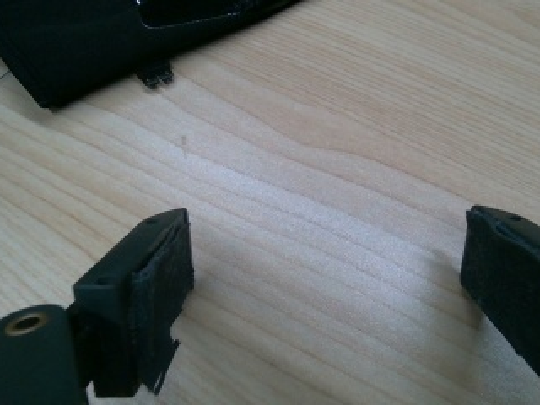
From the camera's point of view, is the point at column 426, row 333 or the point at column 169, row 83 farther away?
That would be the point at column 169, row 83.

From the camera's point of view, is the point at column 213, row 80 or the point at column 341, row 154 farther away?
That would be the point at column 213, row 80.

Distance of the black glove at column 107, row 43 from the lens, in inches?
Somewhere near 5.5in.

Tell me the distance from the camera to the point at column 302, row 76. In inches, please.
Roughly 5.8in.

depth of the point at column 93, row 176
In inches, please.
Looks like 5.0in.

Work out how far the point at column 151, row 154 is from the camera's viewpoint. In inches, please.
5.1in from the camera.

